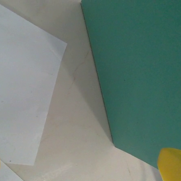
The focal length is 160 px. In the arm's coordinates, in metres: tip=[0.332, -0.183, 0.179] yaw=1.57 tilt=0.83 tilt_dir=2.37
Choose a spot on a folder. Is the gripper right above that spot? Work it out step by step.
Folder: at (148, 73)
Where the gripper would land: (8, 132)
Error right in the image ~ 0.133 m
Error up in the image ~ 0.075 m
Image right, in the arm's axes = (cos(yaw), sin(yaw)) = (cos(1.57), sin(1.57)) = (0.001, 1.000)
Image up, in the arm's axes = (-sin(yaw), cos(yaw)) = (-1.000, 0.001)
Move = error right * image right + error up * image up = 0.133 * (0.001, 1.000) + 0.075 * (-1.000, 0.001) = (-0.075, 0.133) m
New position = tip + move = (0.332, -0.183) + (-0.075, 0.133) = (0.257, -0.050) m
Distance to move = sqrt((-0.075)**2 + 0.133**2) = 0.153 m
Lined up (within 0.02 m)? 0.153 >= 0.02, so no
